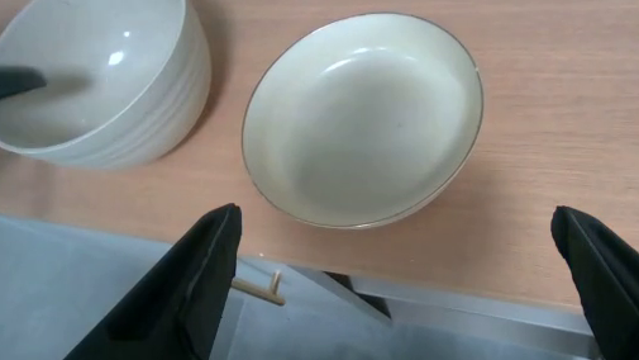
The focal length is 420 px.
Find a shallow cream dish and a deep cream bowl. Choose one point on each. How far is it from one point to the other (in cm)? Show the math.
Shallow cream dish: pixel (365, 114), depth: about 29.0 cm
Deep cream bowl: pixel (93, 76), depth: about 31.1 cm
Difference across the image: about 21.0 cm
Depth difference = 31.1 - 29.0 = 2.1 cm
Straight-line distance = sqrt(difference across the image^2 + depth difference^2) = sqrt(21.0^2 + 2.1^2) = 21.1 cm
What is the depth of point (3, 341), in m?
0.55
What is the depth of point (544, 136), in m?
0.25
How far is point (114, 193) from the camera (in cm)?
32.0
